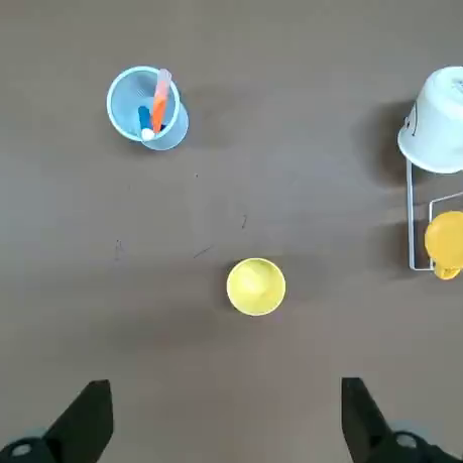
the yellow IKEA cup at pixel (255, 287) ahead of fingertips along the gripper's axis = 40.3 cm
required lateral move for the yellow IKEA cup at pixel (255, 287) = right
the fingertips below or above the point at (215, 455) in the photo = above
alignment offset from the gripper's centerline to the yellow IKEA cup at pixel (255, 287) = 1.3 cm right and 5.6 cm down
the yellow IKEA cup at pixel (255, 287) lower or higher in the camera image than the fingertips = higher
